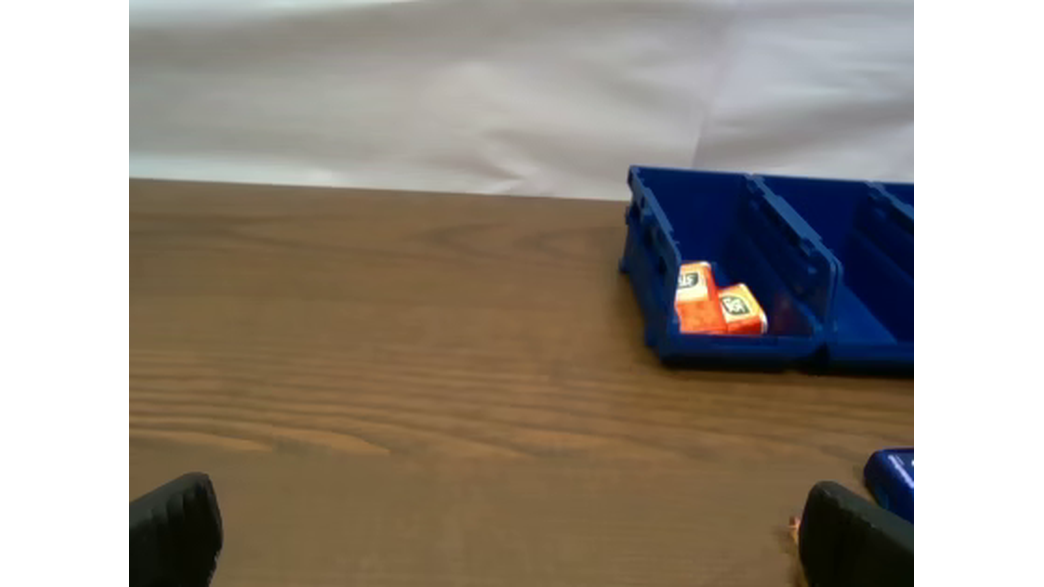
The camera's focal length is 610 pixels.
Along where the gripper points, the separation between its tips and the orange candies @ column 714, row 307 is 11.3 inches.
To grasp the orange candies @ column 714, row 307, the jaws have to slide right.
